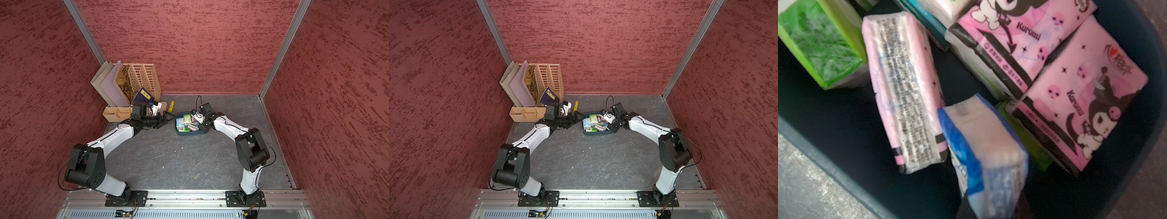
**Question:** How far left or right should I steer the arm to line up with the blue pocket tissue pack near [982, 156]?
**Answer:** 0.4 centimetres left

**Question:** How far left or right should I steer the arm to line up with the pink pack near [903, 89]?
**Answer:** 4.5 centimetres left

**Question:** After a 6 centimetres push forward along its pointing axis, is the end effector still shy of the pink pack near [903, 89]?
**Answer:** nope

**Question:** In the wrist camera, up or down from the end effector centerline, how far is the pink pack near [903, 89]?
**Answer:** 3.5 centimetres up

